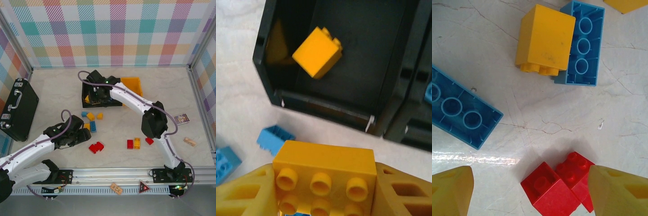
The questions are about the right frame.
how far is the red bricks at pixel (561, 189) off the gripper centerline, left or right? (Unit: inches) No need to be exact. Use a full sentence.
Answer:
To be in line with the red bricks at pixel (561, 189), the fingertips should slide 1 inch to the right.
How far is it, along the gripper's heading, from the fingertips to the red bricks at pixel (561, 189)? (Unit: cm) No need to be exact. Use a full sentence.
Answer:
Depth-wise, along the approach, the red bricks at pixel (561, 189) lies in front of the fingers by 3 centimeters.
